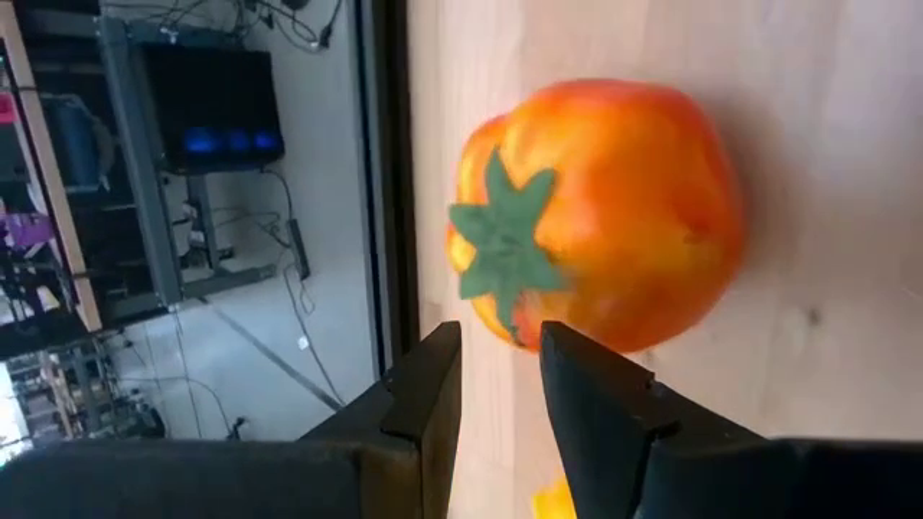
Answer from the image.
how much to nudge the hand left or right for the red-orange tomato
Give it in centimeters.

right: 1.9cm

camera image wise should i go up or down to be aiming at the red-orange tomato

up

